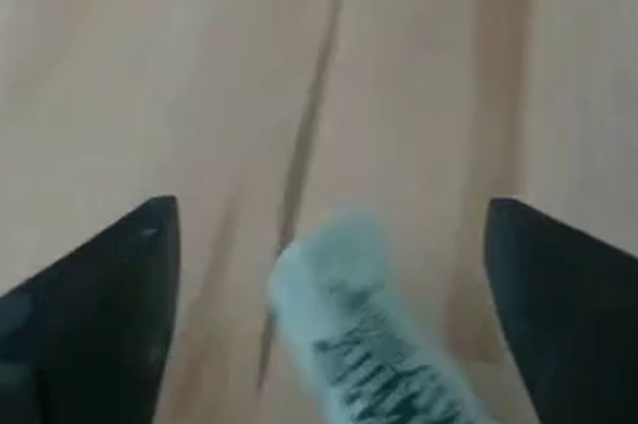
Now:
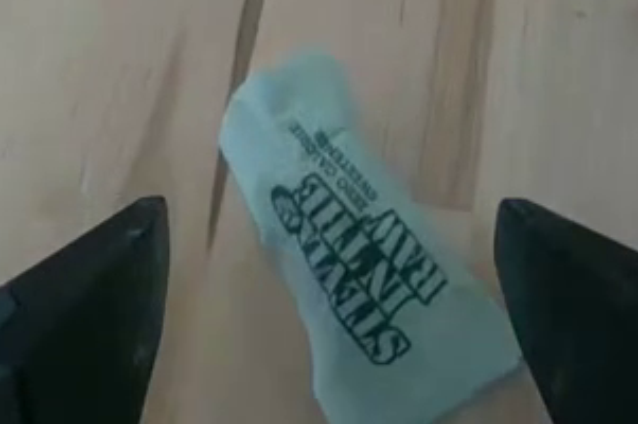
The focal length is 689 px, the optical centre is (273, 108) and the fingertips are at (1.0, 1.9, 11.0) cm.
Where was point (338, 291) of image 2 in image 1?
out of view
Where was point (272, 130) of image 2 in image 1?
[315, 289]
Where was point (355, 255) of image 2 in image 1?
[392, 408]
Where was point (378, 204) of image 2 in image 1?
[413, 359]
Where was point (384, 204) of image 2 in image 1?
[420, 359]
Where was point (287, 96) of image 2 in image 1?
[329, 257]
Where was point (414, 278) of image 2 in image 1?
out of view
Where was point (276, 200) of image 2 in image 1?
[319, 354]
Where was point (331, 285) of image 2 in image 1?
out of view
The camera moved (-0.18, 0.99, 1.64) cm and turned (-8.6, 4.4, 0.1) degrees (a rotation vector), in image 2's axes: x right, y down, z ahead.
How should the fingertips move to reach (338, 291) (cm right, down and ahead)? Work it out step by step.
In image 1: out of view, so can't triangulate
Depth by eye: about 10.6 cm
Right of the camera = (x - centre x) * depth / focal length = (338 - 273) * 10.6 / 689 = 1.0 cm
Down from the camera = (y - centre y) * depth / focal length = (291 - 108) * 10.6 / 689 = 2.8 cm
From the fingertips = (right, down, depth) - fingertips = (1.0, 2.8, 10.6) - (1.0, 1.9, 11.0) = (0.0, 0.9, -0.4) cm
If I closed now, would that point be between the fingertips? yes
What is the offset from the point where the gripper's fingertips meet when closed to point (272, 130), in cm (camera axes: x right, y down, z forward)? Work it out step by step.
In image 1: (315, 289)
Lens distortion: small
Without the rotation = (315, 289) rotated by (8.6, -4.4, -0.1) degrees = (262, 182)
Shift in y = 182 - 130 = 52 px
Pixels from centre = 182 - 108 = 74 px
Depth = (focal length * move down - pixels from centre * move ahead) / shift = (689 * 0.99 - 74 * 1.64) / 52 = (682.11 - 121.36) / 52 = 560.75 / 52 = 10.8 cm
Right of the camera = (x - centre x) * depth / focal length = (272 - 273) * 10.8 / 689 = 0.0 cm
Down from the camera = (y - centre y) * depth / focal length = (130 - 108) * 10.8 / 689 = 0.3 cm
From the fingertips = (right, down, depth) - fingertips = (0.0, 0.3, 10.8) - (1.0, 1.9, 11.0) = (-1.0, -1.6, -0.2) cm
If I closed now, would that point be between the fingertips? maybe
